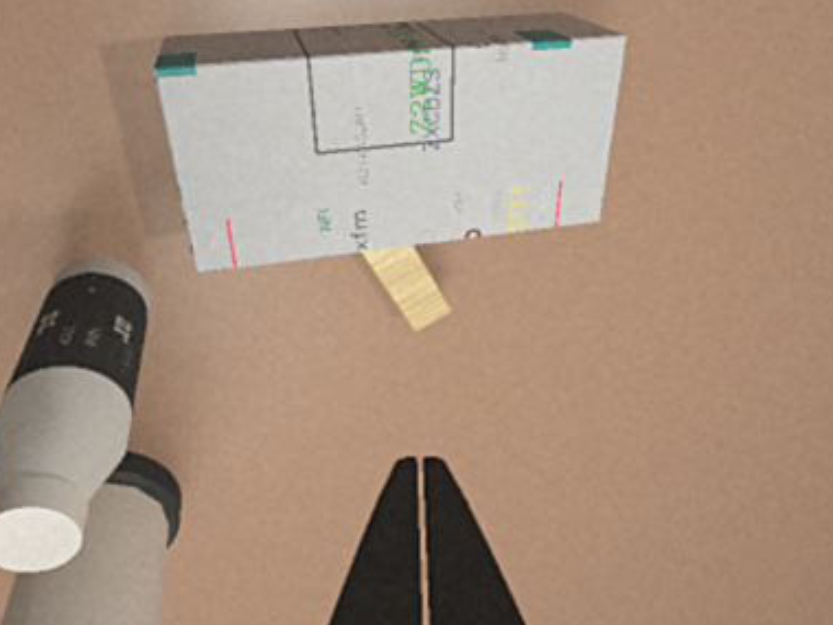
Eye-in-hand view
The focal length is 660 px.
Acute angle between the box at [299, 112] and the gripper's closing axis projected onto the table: 0 degrees
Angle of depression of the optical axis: 54 degrees
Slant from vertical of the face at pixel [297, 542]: 90 degrees
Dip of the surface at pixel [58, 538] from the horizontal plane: 0 degrees
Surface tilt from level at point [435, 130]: 0 degrees
